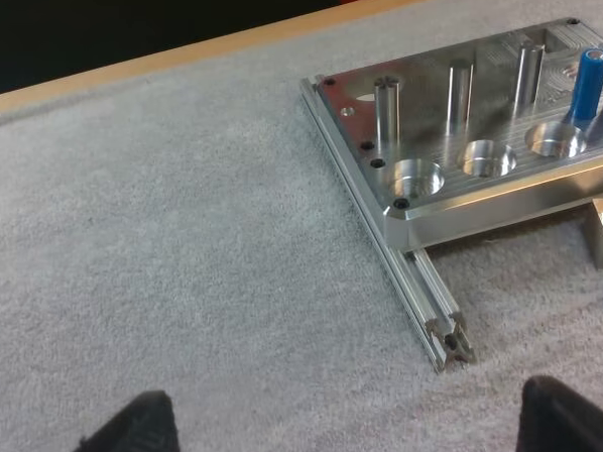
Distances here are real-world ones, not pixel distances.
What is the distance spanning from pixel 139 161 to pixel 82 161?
0.056m

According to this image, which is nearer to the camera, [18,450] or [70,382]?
[18,450]

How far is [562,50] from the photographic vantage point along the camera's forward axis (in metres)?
0.508

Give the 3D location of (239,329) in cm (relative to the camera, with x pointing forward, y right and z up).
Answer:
(41.4, -4.2, -7.0)

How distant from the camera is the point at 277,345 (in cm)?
40.0

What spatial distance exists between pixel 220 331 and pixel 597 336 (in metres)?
0.241

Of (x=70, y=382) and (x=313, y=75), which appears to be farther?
(x=313, y=75)

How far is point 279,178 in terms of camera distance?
1.725ft

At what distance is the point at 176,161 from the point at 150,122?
0.252 ft

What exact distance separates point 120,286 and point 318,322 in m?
0.153

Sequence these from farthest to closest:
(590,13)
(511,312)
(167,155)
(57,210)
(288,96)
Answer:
(590,13), (288,96), (167,155), (57,210), (511,312)

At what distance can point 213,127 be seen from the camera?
0.593 m

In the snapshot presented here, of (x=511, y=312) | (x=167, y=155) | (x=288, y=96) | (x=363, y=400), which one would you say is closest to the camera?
(x=363, y=400)

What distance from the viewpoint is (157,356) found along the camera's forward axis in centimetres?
40.6

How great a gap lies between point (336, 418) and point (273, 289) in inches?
4.38

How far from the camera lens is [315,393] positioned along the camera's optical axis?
37.1cm

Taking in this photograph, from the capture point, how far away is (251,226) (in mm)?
486

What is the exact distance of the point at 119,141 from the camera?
1.951 feet

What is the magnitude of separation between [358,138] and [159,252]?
0.175 metres

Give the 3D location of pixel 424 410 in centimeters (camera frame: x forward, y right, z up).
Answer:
(35.4, 7.1, -10.7)

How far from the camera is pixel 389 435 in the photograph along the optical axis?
0.345m

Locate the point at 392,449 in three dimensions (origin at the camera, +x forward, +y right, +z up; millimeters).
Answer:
(339, 51, -124)
